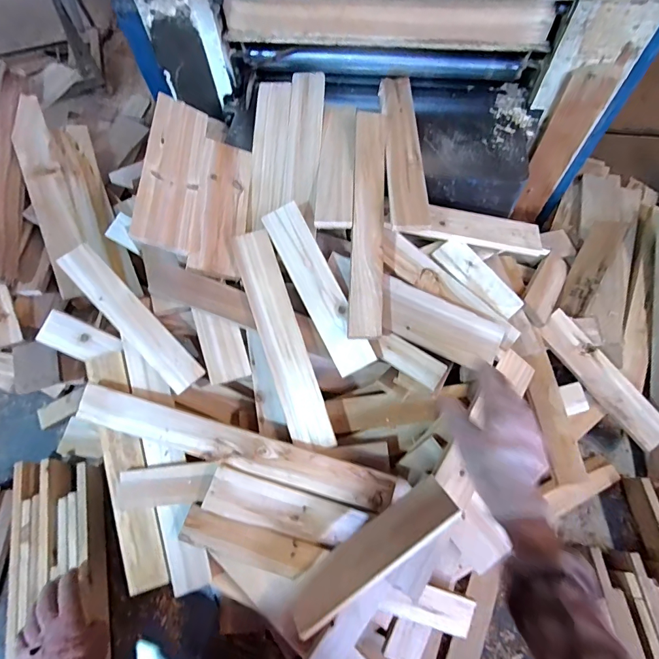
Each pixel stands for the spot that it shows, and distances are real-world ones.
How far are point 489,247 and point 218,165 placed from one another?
0.470 meters

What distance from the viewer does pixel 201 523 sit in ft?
1.638

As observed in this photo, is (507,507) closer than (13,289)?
Yes

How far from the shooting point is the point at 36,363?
638 millimetres

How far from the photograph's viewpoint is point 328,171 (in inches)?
25.07

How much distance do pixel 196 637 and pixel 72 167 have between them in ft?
2.760

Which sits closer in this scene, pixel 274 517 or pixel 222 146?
pixel 274 517

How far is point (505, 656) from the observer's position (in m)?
0.559

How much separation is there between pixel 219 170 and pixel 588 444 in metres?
0.796

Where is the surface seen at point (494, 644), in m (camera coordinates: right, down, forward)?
(0.244, 0.467, 0.567)

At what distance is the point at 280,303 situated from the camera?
0.572m

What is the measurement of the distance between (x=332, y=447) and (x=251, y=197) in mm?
419

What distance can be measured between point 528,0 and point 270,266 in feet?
1.775

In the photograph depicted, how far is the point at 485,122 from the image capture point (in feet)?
2.270

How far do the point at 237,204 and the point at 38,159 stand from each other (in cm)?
40.2

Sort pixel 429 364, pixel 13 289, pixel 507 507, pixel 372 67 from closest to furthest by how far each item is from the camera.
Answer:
pixel 507 507 < pixel 429 364 < pixel 13 289 < pixel 372 67

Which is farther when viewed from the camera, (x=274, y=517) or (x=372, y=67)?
(x=372, y=67)

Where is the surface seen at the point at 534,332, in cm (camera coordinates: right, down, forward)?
(34.5, 0.5, 64.4)

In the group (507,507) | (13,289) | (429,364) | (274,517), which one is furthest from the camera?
(13,289)

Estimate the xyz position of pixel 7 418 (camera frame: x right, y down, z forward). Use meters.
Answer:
(-0.631, 0.175, 0.751)

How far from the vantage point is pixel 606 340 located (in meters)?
0.701

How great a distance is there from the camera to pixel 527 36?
0.603 metres

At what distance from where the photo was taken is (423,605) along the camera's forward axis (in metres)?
0.509
